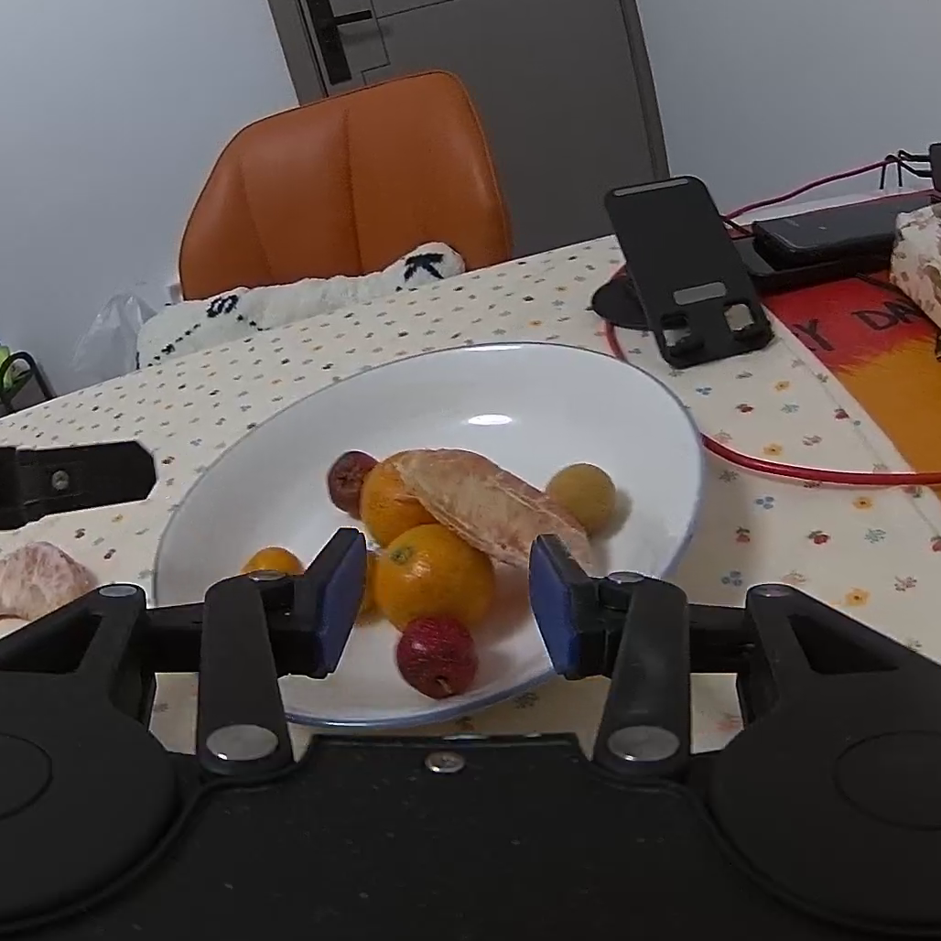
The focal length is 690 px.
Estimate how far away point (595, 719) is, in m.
0.183
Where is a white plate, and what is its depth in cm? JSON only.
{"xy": [644, 419], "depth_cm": 25.6}
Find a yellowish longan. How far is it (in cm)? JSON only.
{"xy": [583, 498], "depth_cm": 23.4}
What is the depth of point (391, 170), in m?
0.812
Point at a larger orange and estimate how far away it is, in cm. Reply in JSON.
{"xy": [434, 585], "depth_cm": 20.5}
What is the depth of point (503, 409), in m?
0.313
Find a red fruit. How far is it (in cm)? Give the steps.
Location: (437, 654)
Edge pixels: (395, 658), (478, 658)
Span in pixels = 478 - 395 = 83 px
Actual span: about 2.4 cm
Distance from the camera = focal length * actual span / span in pixels = 690 * 2.4 / 83 = 20.0 cm
